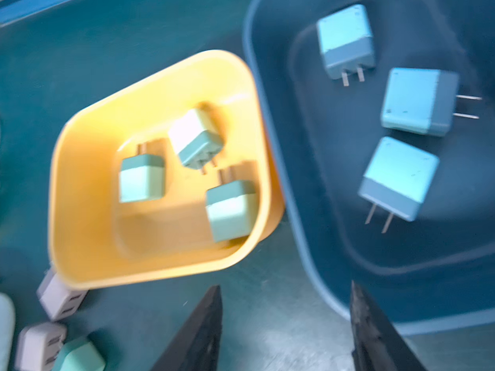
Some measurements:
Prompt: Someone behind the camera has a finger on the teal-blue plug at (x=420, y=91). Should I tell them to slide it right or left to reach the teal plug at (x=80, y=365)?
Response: left

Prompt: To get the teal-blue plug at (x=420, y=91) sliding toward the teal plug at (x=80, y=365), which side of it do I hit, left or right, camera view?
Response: right

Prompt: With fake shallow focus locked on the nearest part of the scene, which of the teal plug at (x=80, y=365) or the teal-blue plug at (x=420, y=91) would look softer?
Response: the teal plug

